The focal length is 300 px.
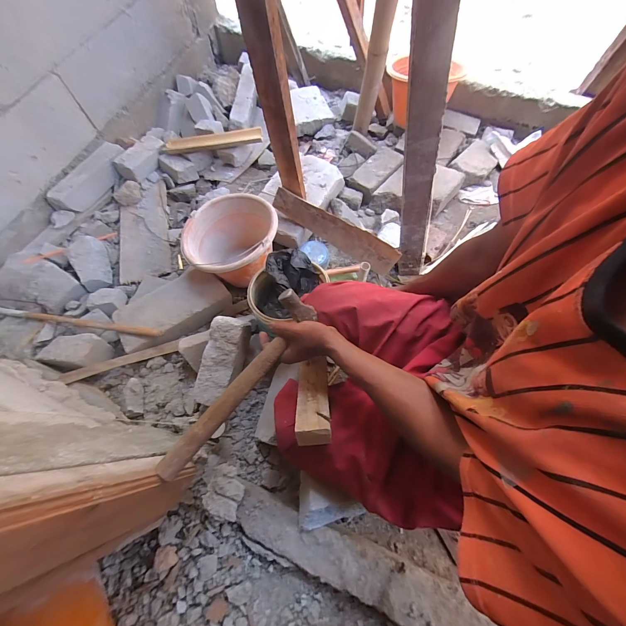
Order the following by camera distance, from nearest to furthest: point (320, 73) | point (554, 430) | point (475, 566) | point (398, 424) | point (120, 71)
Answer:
1. point (554, 430)
2. point (475, 566)
3. point (398, 424)
4. point (120, 71)
5. point (320, 73)

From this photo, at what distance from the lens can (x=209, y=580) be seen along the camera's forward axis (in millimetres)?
569

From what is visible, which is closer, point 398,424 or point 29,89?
point 398,424

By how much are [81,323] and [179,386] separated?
1.019 feet

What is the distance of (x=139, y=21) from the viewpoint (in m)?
0.968

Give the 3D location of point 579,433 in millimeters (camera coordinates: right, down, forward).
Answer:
(157, 71, 176)

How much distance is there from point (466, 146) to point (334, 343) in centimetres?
108.3

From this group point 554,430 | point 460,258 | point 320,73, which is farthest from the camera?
point 320,73

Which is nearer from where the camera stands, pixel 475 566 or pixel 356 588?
pixel 475 566

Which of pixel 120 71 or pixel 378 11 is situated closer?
pixel 378 11

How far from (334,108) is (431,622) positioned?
1.563 m

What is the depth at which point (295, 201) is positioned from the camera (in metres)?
0.856

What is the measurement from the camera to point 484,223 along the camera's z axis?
3.241ft

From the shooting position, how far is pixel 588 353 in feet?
0.602

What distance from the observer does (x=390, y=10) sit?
0.786 metres

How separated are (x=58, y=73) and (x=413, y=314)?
113.9cm

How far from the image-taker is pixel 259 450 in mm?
693

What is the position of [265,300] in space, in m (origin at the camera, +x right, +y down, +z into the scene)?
(-0.113, -0.030, 0.708)

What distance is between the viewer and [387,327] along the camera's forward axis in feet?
1.637

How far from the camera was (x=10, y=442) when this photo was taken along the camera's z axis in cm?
31.8

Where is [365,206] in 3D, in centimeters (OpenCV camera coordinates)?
(18.4, -37.1, 103.8)

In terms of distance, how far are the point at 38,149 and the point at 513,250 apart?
1.184m

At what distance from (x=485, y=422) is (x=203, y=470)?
0.579 metres
